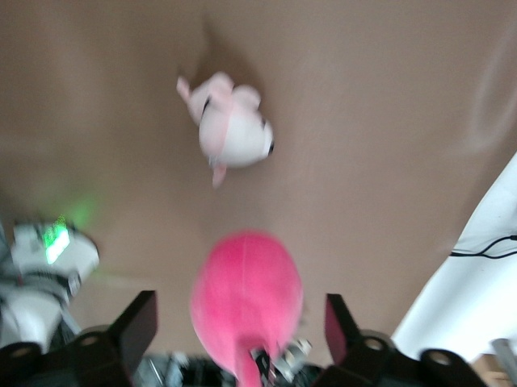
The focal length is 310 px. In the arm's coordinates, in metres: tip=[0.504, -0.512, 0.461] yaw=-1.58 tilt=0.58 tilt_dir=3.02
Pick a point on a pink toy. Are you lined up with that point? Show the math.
Pink toy: at (236, 136)
Where the gripper would land: (272, 65)
Gap right in the picture ≈ -0.044 m
Gap up in the picture ≈ -0.048 m
Picture right, in the arm's axes = (cos(yaw), sin(yaw)) = (cos(-1.58), sin(-1.58)) = (-0.009, -1.000)
Picture up, in the arm's axes = (-sin(yaw), cos(yaw)) = (1.000, -0.009)
Move = gap right · picture right + gap up · picture up = -0.044 · (-0.009, -1.000) + (-0.048) · (1.000, -0.009) = (-0.048, 0.044) m
Goal = tip + move = (0.504, -0.512) + (-0.048, 0.044) = (0.456, -0.468) m
Length of the move = √((-0.048)² + 0.044²) = 0.065 m
Lined up (within 0.02 m)? 0.065 ≥ 0.02, so no
